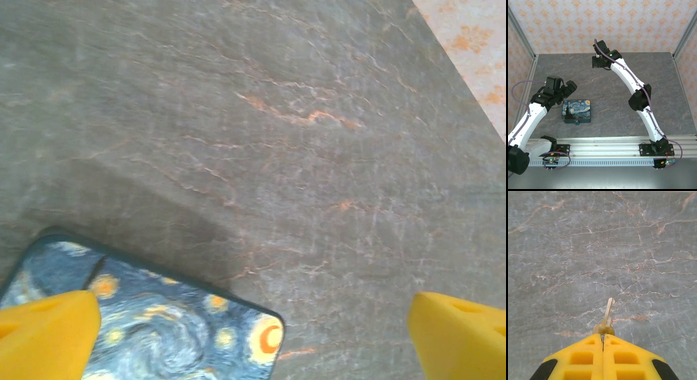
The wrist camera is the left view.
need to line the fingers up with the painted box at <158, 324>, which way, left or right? Left.
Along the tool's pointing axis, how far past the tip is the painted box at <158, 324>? Approx. 5.6 centimetres.
